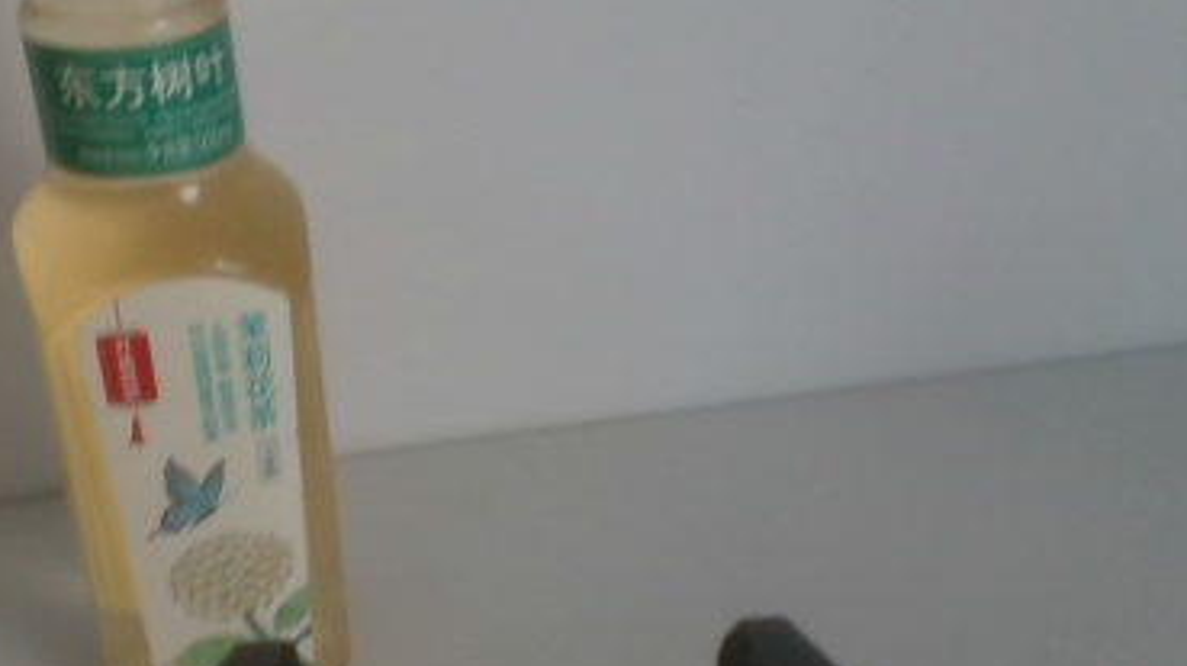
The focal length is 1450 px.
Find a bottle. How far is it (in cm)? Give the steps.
Location: (162, 223)
Endpoints: (30, 308), (308, 251)
Size in pixels = √((308 − 30)² + (308 − 251)²) = 284 px
Real size ≈ 6.2 cm
Distance = focal length × real size ÷ size in pixels = 1450 × 6.2 ÷ 284 = 31.7 cm
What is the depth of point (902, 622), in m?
0.406
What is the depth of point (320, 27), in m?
0.397
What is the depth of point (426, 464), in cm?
47.8
